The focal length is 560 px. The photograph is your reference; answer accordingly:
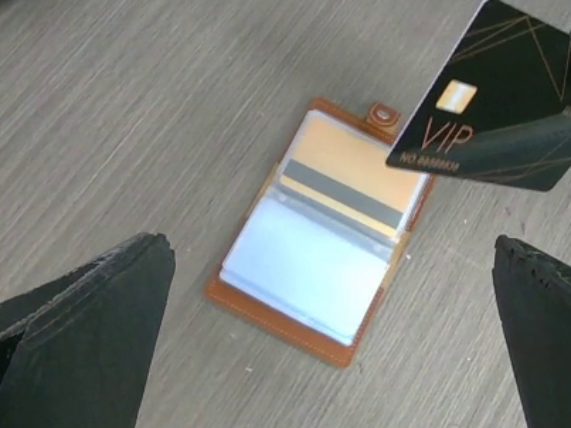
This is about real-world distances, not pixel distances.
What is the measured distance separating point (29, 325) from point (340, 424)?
11.71 inches

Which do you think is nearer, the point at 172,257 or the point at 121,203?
the point at 172,257

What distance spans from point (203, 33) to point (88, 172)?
12.7 cm

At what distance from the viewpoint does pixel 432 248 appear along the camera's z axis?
379 millimetres

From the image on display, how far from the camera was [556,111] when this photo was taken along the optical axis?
161mm

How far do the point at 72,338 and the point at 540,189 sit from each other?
0.156 meters

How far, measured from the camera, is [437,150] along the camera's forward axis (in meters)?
0.156

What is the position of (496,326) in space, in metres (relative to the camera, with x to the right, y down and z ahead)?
(0.143, 0.076, 0.369)

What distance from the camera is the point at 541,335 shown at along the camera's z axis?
11.0 centimetres

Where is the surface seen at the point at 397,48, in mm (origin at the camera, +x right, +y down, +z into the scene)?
(85, -125, 409)

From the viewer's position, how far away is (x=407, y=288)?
373mm

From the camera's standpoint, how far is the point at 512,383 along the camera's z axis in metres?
0.362

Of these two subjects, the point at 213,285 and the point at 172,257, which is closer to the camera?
the point at 172,257

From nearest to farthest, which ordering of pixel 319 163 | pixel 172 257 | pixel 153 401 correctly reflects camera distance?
pixel 172 257
pixel 153 401
pixel 319 163

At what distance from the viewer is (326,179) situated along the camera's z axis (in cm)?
37.6

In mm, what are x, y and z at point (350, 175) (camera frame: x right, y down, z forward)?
(45, -27, 377)

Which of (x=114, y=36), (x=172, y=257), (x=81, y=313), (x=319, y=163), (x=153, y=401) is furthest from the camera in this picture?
(x=114, y=36)

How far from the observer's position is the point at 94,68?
39.7 cm

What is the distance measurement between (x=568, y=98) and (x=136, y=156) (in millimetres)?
292

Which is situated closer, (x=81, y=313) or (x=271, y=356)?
(x=81, y=313)

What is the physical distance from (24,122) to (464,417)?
349mm

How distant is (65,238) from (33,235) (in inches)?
0.79

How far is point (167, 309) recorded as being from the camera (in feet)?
1.196
